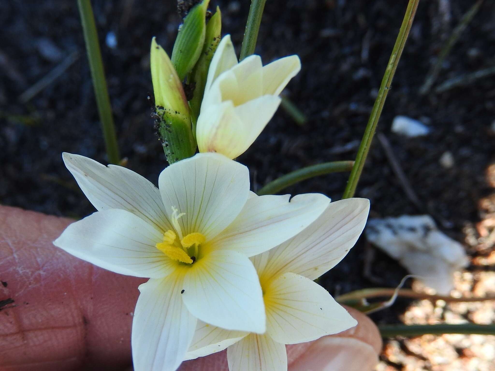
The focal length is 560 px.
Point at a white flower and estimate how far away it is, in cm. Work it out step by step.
Location: (239, 99)
Edges: (208, 151), (291, 55)
Apparent span = sqrt((291 - 208)^2 + (151 - 55)^2) = 127 px
True span: about 1.6 cm
Depth = focal length * true span / apparent span = 560 * 1.6 / 127 = 7.1 cm
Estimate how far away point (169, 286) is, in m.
0.079
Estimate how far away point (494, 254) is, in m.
0.137
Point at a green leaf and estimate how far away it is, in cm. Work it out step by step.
Location: (205, 65)
Edges: (193, 134), (219, 7)
Apparent span = sqrt((219 - 193)^2 + (134 - 7)^2) = 130 px
True span: about 1.8 cm
Depth = focal length * true span / apparent span = 560 * 1.8 / 130 = 7.8 cm
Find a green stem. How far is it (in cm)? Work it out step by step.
Location: (305, 175)
Edges: (258, 190), (353, 161)
Apparent span = sqrt((353 - 258)^2 + (190 - 161)^2) = 99 px
True span: about 1.7 cm
Depth = focal length * true span / apparent span = 560 * 1.7 / 99 = 9.6 cm
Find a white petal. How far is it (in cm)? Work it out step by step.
Location: (270, 222)
Edges: (208, 246), (328, 198)
Apparent span = sqrt((328 - 208)^2 + (246 - 198)^2) = 129 px
True span: about 1.7 cm
Depth = focal length * true span / apparent span = 560 * 1.7 / 129 = 7.4 cm
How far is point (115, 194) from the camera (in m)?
0.078
